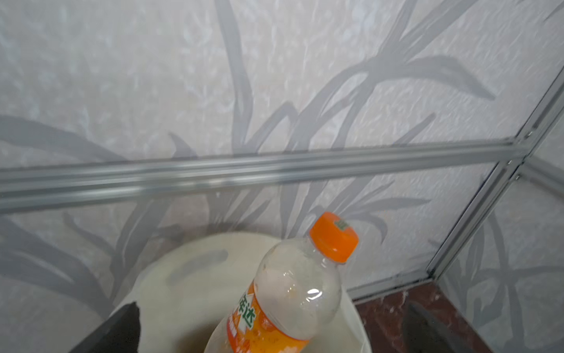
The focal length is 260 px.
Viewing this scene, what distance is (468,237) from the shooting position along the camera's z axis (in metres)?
0.713

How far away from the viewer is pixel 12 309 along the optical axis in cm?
35.9

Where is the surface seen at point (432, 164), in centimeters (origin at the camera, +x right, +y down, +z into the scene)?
(27.1, -2.2, 49.1)

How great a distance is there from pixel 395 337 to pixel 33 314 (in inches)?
26.65

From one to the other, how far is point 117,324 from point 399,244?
0.697m

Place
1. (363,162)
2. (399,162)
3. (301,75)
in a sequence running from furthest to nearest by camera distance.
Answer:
1. (399,162)
2. (363,162)
3. (301,75)

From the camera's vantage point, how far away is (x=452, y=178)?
0.597m

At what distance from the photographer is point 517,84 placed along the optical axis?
1.623 ft

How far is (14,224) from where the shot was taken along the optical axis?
29.7 cm

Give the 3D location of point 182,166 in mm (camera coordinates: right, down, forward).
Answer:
(-123, -12, 320)

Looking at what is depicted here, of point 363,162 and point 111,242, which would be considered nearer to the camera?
point 111,242

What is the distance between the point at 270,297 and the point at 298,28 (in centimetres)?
26.0

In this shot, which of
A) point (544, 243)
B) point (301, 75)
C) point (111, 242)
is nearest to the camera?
point (301, 75)

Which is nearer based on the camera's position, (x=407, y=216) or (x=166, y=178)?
(x=166, y=178)

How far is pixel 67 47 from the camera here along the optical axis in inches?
8.99

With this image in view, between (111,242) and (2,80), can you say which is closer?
(2,80)

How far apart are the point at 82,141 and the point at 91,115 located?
1.24 inches

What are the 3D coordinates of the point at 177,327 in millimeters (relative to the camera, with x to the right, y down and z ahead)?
(-152, 203, 381)

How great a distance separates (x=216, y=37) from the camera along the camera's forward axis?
0.885 feet

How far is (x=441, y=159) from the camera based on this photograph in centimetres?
49.5

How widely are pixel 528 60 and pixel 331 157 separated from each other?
0.388 metres

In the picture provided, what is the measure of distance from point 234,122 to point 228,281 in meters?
0.227

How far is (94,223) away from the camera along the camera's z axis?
1.103 ft
